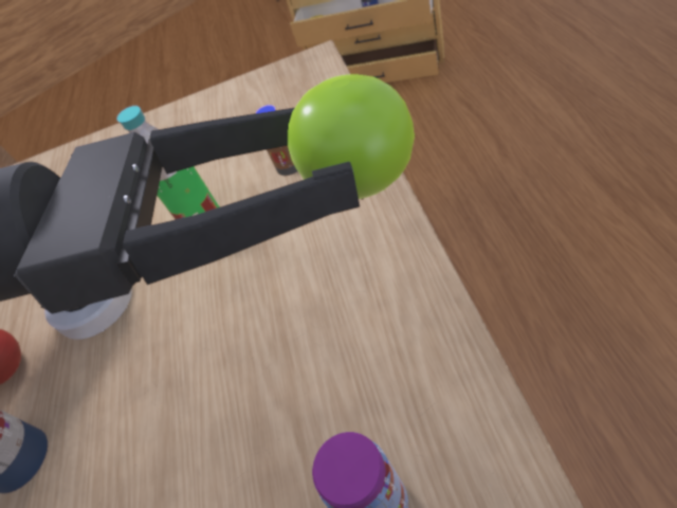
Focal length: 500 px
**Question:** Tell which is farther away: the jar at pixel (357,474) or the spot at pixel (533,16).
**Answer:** The spot at pixel (533,16)

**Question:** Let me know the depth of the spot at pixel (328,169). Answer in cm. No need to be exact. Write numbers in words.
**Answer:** Twenty-six centimetres

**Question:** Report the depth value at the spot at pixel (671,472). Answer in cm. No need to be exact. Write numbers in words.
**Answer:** One hundred eighteen centimetres

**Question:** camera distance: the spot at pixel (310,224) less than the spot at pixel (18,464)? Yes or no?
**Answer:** No

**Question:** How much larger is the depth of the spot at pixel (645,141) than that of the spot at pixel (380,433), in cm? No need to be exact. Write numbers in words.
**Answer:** One hundred thirty centimetres

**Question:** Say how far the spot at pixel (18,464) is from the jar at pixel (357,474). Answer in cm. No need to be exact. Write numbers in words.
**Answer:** Forty-two centimetres

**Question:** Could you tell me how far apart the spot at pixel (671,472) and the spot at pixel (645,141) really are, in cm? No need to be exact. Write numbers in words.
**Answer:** One hundred sixteen centimetres

